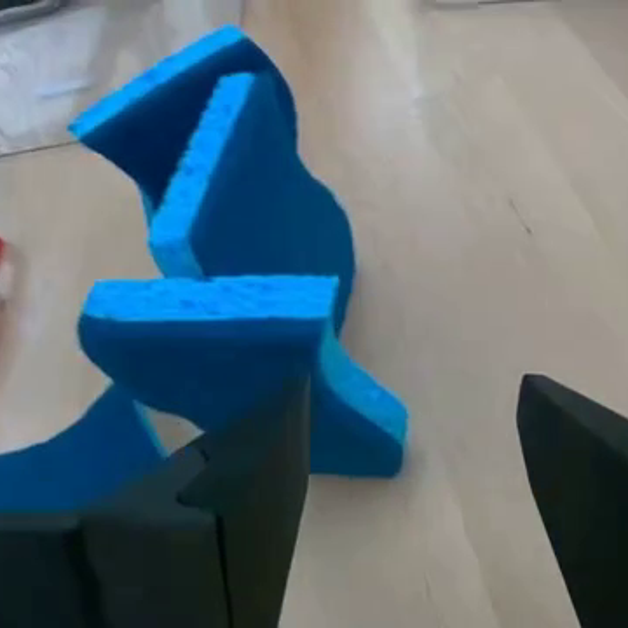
(1) the move, not forward, that aims the claw at the blue sponge seen at (54, 477)? Roughly is fine.
Solution: 136mm to the left, then 87mm down
(2) how far in front of the tool tip is the blue sponge seen at (54, 477), along the approach
Roughly is fine.
Solution: about 93mm
